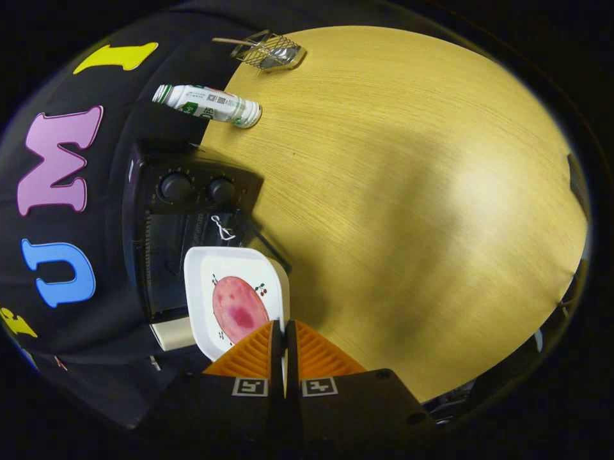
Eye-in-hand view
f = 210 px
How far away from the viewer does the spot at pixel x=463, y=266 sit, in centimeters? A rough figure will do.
It's about 18 cm away.
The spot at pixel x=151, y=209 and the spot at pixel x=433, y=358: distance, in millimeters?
It comes to 430 mm.
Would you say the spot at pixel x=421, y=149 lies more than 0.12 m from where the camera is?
Yes
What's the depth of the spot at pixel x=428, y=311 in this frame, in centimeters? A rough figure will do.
It's 20 cm away.
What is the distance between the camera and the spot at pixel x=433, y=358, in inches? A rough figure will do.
7 in or so.
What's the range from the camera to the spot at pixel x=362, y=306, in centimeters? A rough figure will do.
The camera is 25 cm from the spot at pixel x=362, y=306.
